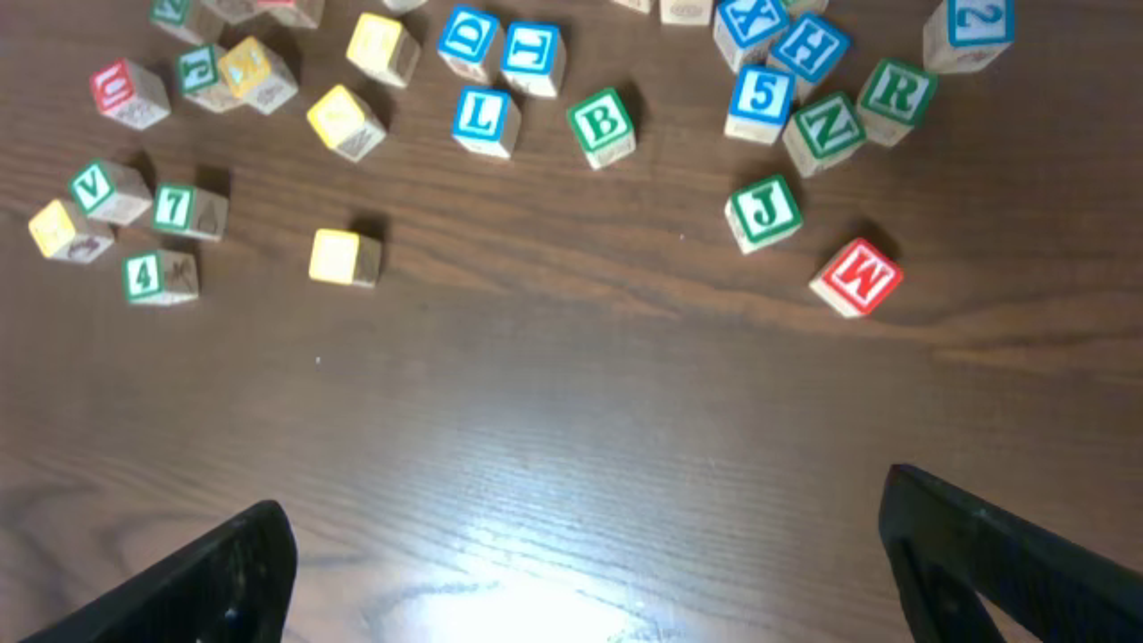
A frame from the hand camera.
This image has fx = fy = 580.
the yellow cube seen at (347,252) camera range = 0.353 metres.
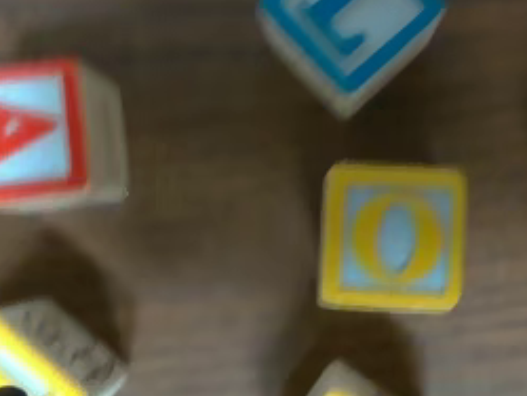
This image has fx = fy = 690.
the blue-edged cube seen at (353,7) camera range = 0.148 metres.
